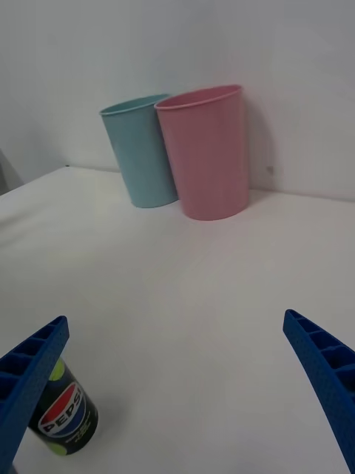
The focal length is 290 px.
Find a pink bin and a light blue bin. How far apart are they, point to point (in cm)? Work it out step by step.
Pink bin: pixel (205, 142), depth ≈ 49.9 cm
Light blue bin: pixel (134, 134), depth ≈ 59.0 cm
Offset in the image plane ≈ 14.1 cm
Depth offset = 59.0 - 49.9 = 9.1 cm
Distance = sqrt(offset in the image plane^2 + depth offset^2) = sqrt(14.1^2 + 9.1^2) = 16.8 cm
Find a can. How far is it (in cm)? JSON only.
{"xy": [63, 415], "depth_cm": 24.7}
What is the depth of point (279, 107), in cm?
53.4
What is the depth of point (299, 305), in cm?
36.3
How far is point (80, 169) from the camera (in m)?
1.099
